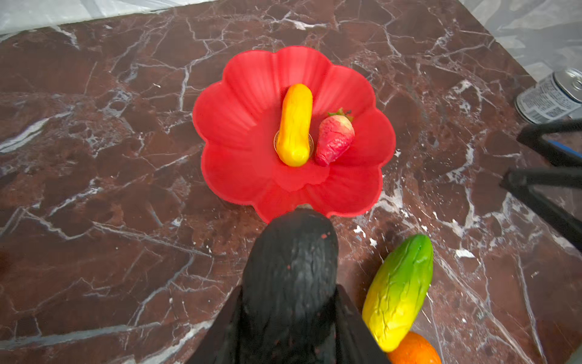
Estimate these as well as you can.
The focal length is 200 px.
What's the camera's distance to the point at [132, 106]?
About 0.294 m
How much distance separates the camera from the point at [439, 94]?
About 0.383 m
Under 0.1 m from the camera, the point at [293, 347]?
Yes
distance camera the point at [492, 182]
About 0.331 m
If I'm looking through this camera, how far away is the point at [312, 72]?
About 0.313 m
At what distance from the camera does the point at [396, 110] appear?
About 0.356 m
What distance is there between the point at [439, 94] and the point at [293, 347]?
About 0.466 m
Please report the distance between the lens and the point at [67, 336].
About 0.201 m
